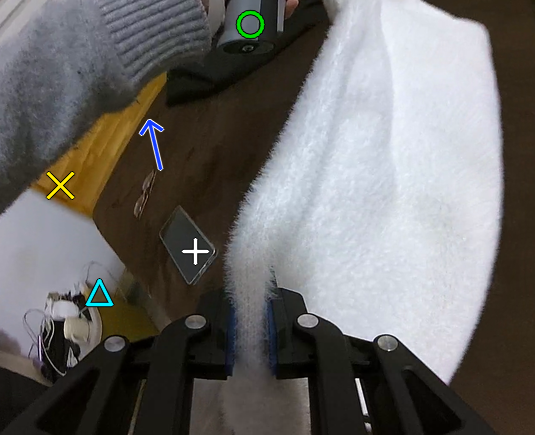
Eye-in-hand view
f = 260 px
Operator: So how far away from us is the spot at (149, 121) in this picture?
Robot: Roughly 821 mm.
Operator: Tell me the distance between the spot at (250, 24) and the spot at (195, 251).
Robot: Around 353 mm.
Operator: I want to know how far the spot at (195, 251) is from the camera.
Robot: Looks like 423 mm.
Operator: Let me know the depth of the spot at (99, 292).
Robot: About 927 mm from the camera.
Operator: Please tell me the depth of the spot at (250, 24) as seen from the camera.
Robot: It's about 149 mm away.
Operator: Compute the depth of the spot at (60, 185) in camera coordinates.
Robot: About 716 mm.
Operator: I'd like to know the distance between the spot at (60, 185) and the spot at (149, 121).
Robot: Close to 410 mm.
